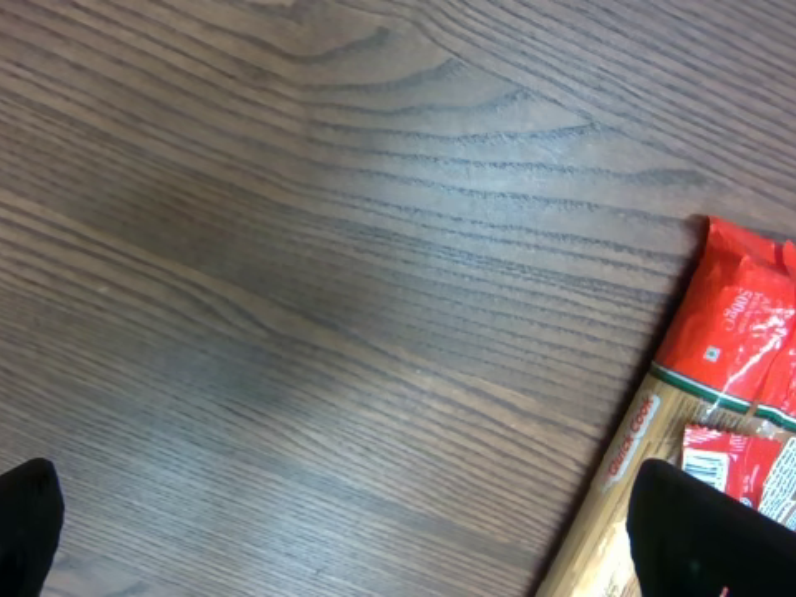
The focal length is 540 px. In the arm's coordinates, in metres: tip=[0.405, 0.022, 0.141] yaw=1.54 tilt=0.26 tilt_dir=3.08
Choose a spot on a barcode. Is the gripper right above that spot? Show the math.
Barcode: pixel (705, 465)
Spot straight below the gripper: (332, 312)
Offset right in the image: about 0.150 m
Offset up in the image: about -0.053 m
Image right, in the arm's axes = (cos(yaw), sin(yaw)) = (cos(1.54), sin(1.54)) = (0.031, 1.000)
Image up, in the arm's axes = (-sin(yaw), cos(yaw)) = (-1.000, 0.031)
Move = offset right * image right + offset up * image up = 0.150 * (0.031, 1.000) + (-0.053) * (-1.000, 0.031) = (0.058, 0.148) m
New position = tip + move = (0.405, 0.022) + (0.058, 0.148) = (0.463, 0.170) m
Distance to move = sqrt(0.058^2 + 0.148^2) = 0.159 m
Lined up (within 0.02 m)? 0.159 >= 0.02, so no
